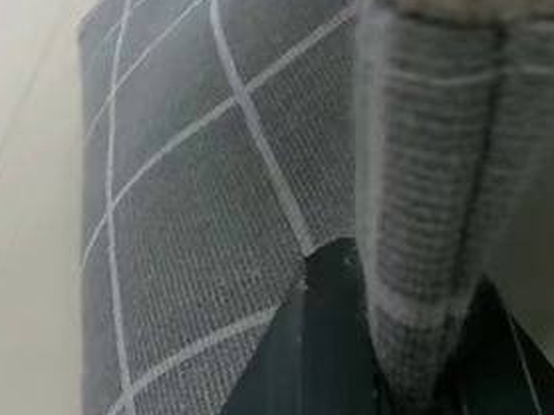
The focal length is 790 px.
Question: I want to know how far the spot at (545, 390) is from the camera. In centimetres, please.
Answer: 6.4 centimetres

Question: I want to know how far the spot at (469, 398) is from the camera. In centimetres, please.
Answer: 6.2 centimetres

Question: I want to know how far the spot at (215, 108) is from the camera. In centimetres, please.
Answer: 15.2 centimetres

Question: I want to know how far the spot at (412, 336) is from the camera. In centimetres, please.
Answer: 6.2 centimetres

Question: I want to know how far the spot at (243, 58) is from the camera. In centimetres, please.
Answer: 15.2 centimetres

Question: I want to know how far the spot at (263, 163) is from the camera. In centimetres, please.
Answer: 13.5 centimetres

